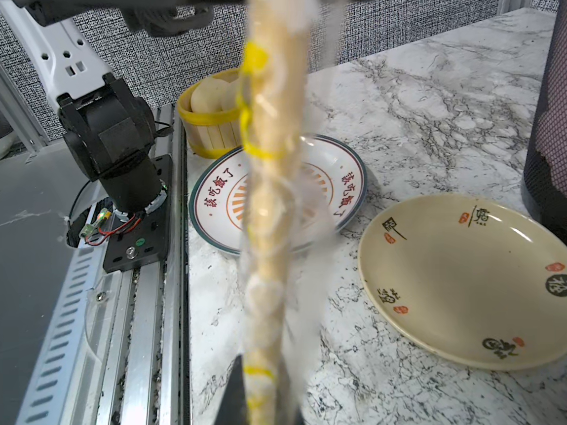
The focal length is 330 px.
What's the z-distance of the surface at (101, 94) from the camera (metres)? About 0.317m
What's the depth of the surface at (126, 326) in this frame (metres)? About 0.309m
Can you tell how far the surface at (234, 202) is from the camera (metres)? About 0.401m
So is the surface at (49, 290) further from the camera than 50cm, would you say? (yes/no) No
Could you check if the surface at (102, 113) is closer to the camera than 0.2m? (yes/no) No
